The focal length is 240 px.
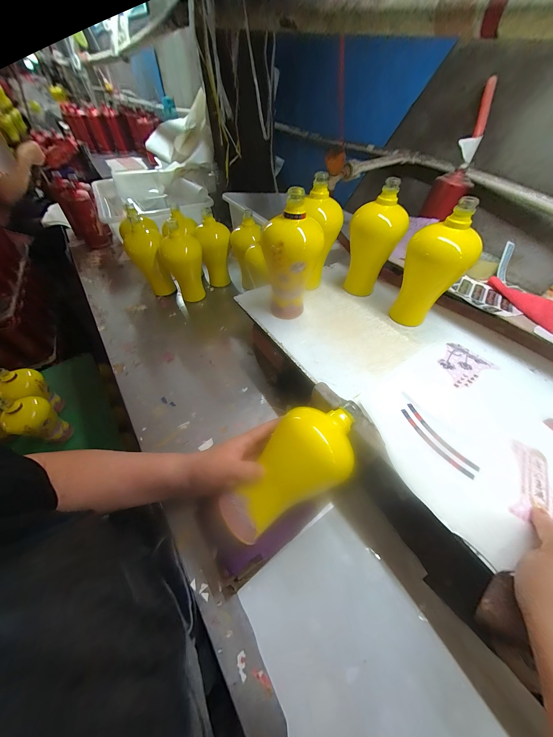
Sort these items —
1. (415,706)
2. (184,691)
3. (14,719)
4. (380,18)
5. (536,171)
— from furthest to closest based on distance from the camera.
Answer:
(536,171)
(380,18)
(415,706)
(184,691)
(14,719)

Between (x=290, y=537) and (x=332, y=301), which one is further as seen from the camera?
(x=332, y=301)

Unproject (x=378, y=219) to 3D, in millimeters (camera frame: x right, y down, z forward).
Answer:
(190, -278, 442)

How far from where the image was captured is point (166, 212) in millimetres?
764

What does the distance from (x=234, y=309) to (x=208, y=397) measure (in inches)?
13.51

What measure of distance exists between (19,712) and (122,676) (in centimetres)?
6.4

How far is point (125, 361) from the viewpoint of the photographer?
22.56 inches

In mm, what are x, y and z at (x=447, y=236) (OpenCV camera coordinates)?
(273, -211, 379)

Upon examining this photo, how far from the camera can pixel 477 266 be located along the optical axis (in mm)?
614

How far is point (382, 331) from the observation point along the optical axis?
0.48 m

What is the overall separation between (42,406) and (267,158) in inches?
42.73

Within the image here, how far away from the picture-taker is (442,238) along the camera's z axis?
382 mm

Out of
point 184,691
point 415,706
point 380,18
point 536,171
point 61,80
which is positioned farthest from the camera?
point 61,80

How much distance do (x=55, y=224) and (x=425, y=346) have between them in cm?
136.6

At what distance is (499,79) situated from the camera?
491 mm

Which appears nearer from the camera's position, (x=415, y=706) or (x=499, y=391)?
(x=415, y=706)

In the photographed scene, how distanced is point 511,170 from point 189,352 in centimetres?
86.5

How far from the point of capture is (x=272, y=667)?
27.9 cm

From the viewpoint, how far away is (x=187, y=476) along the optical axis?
0.30 metres

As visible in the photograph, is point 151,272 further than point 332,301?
Yes

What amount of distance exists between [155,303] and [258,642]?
30.05 inches

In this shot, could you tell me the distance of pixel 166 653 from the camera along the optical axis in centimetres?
20.9

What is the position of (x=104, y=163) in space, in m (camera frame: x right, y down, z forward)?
(-0.793, -0.943, 1.092)
